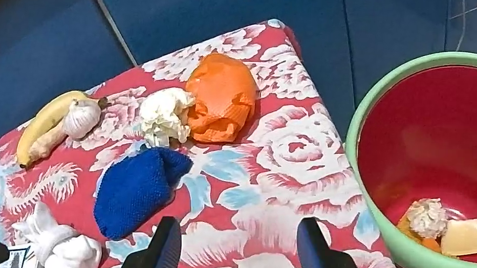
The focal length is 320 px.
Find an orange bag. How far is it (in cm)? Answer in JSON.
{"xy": [221, 83], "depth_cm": 28.6}
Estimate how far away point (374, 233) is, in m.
0.182
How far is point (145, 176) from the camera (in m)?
0.241
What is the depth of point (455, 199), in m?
0.383
